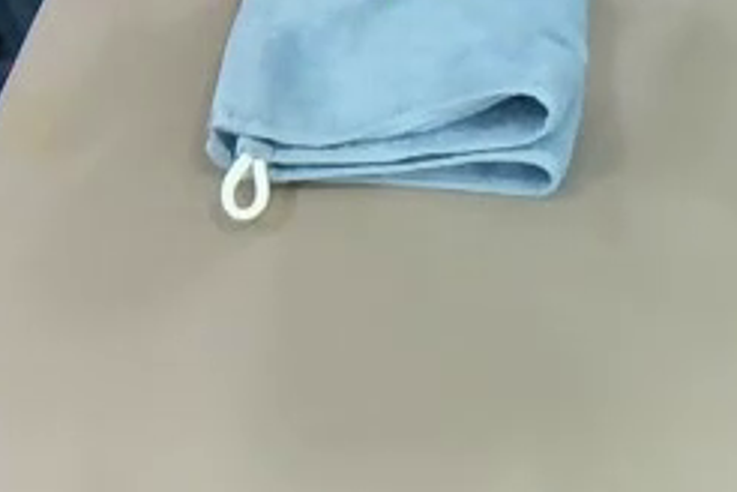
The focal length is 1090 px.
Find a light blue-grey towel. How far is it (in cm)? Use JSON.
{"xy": [367, 73], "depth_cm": 52.8}
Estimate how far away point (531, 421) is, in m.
0.447
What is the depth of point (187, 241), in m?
0.490
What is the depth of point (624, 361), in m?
0.464
